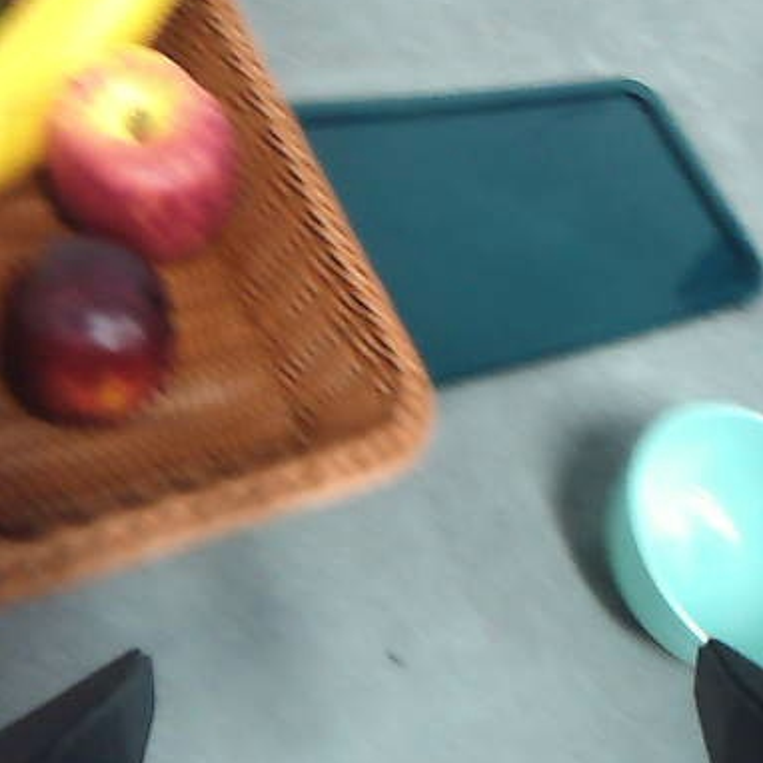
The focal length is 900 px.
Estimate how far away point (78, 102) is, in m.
0.33
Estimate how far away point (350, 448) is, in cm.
32.2
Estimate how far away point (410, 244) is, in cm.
45.0
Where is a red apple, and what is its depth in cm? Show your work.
Location: (142, 152)
Edges: (86, 226), (203, 90)
Size in the image = sqrt((203 - 86)^2 + (226 - 90)^2) = 179 px
Actual size: about 6.8 cm
Depth = focal length * actual size / size in the image = 900 * 6.8 / 179 = 34.2 cm
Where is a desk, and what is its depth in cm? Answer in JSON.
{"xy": [434, 632], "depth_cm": 37.0}
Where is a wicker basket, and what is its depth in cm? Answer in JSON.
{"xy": [354, 352], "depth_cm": 35.5}
